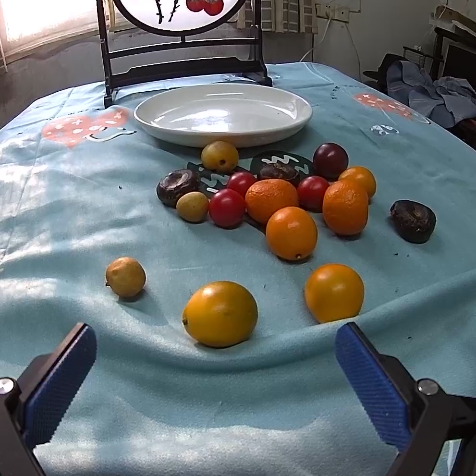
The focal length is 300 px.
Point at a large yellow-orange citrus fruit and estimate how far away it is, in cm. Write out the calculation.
Pixel: (219, 313)
Edges: (183, 324), (257, 305)
Span in pixels = √((257 − 183)² + (324 − 305)²) = 76 px
Physical span ≈ 4.2 cm
Depth = focal length × physical span ÷ span in pixels = 300 × 4.2 ÷ 76 = 16.6 cm
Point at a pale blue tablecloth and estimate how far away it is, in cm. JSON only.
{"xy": [32, 204], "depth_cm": 28.1}
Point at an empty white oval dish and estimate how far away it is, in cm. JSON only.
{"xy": [223, 113], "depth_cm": 43.9}
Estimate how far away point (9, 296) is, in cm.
18.7
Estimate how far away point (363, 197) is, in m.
0.215
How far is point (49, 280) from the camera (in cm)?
20.7
